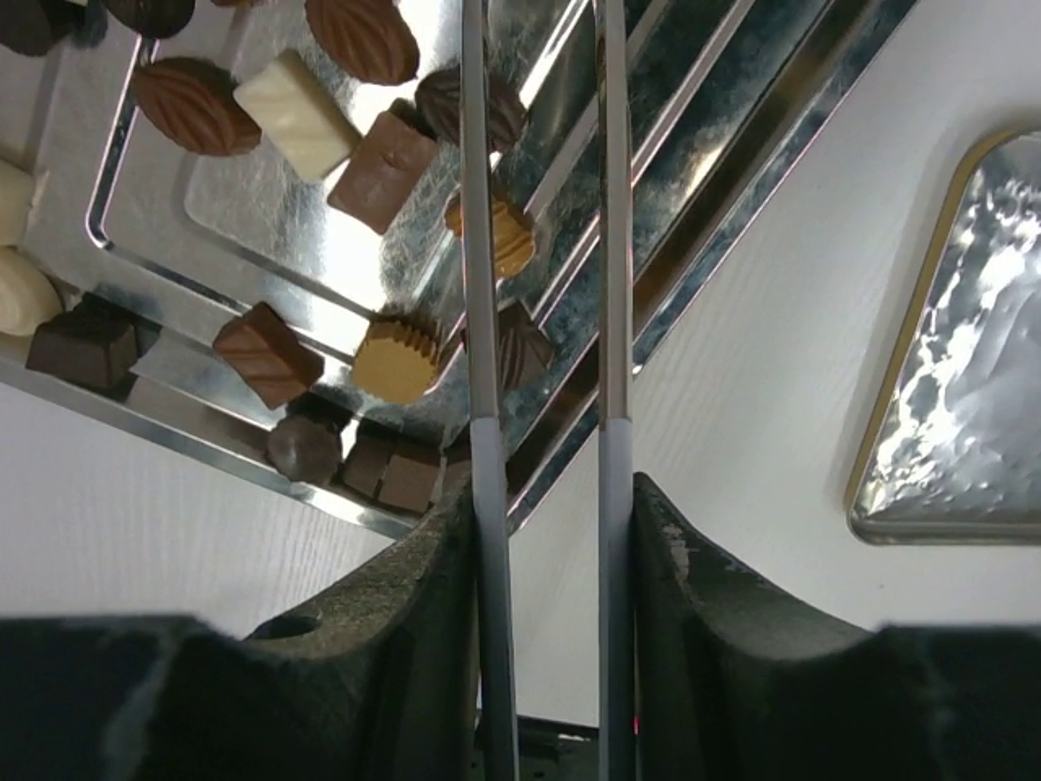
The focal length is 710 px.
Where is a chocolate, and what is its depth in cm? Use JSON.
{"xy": [278, 366], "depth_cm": 25.4}
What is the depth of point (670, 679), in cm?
7.8
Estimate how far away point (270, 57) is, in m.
0.22
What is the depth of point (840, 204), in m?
0.25
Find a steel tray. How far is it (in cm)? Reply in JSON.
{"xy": [192, 236], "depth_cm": 24.4}
